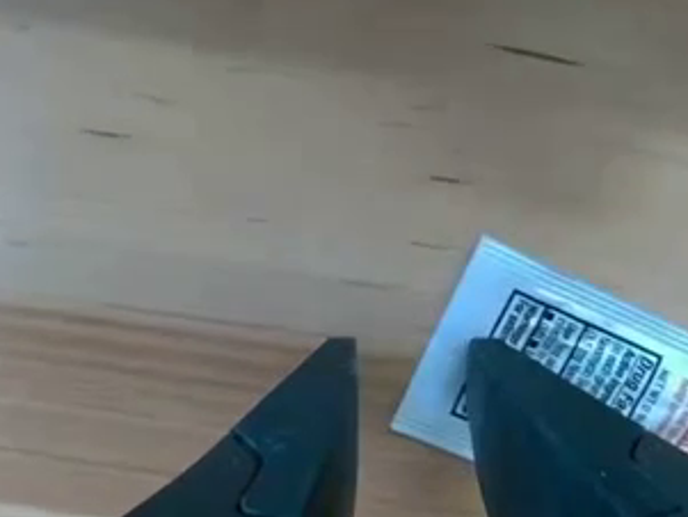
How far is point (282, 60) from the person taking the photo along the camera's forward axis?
100 millimetres

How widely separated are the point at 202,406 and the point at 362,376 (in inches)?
0.97

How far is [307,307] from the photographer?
11.0cm

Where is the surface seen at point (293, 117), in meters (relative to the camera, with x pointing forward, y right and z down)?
(0.102, -0.007, -0.019)

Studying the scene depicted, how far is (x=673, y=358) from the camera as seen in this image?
113 mm

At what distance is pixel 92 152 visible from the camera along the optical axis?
0.333 feet

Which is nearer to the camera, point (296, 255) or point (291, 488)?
point (291, 488)

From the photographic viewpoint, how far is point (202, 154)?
10.3 cm

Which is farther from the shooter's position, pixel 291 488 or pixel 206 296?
pixel 206 296

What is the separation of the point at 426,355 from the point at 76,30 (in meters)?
0.067

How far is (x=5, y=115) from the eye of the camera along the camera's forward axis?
0.099 m

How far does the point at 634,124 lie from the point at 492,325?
3.5 cm

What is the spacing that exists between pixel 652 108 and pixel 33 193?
0.087 meters

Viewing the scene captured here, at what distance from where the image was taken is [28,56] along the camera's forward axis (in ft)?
0.320

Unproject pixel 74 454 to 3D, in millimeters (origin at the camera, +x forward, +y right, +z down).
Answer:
(114, -41, 30)

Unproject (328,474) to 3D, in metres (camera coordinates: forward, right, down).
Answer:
(0.071, -0.002, 0.021)

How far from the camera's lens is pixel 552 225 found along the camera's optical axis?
0.107 meters

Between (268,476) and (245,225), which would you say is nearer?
(268,476)

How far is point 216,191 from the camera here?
0.104 metres
